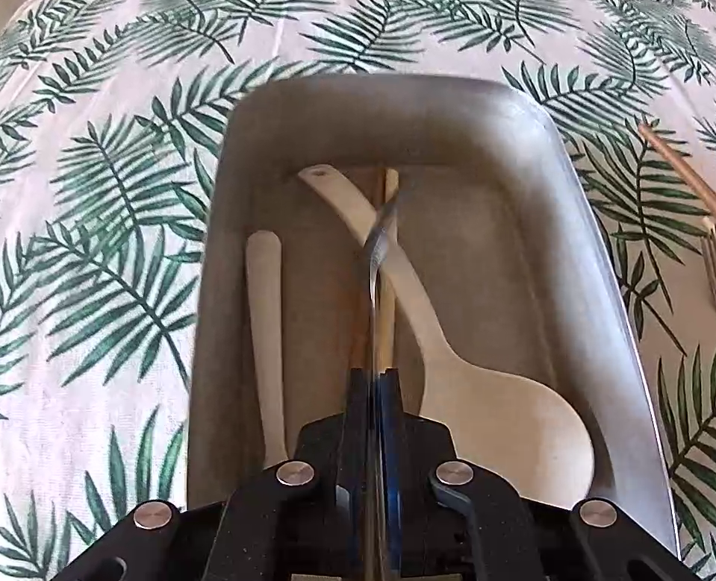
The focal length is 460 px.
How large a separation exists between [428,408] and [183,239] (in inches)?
4.95

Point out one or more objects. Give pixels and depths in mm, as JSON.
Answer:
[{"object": "grey rectangular metal tray", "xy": [592, 224], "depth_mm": 135}, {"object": "cream plastic rice spoon", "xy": [499, 424], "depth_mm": 140}, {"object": "flat cream spatula", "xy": [265, 329], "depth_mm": 164}]

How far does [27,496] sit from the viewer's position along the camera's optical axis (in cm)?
13.4

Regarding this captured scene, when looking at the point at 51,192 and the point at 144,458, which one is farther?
the point at 51,192

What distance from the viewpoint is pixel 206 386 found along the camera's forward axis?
11.5 centimetres

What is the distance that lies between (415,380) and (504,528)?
0.095m

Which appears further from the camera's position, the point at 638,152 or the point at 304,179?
the point at 638,152

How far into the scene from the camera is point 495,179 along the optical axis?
20.1cm

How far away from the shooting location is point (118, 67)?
258mm

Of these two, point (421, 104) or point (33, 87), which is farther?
point (33, 87)

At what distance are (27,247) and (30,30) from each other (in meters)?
0.293

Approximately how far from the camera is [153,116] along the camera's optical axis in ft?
0.757

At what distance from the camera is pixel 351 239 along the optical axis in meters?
0.189

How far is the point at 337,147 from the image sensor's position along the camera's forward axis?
19.3 centimetres

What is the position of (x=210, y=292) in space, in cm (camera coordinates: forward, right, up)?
(12.6, -4.2, -0.1)

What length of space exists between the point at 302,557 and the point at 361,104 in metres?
0.162

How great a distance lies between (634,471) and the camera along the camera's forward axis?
11.0 cm

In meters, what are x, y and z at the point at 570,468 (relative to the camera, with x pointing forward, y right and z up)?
(0.127, 0.067, -0.057)
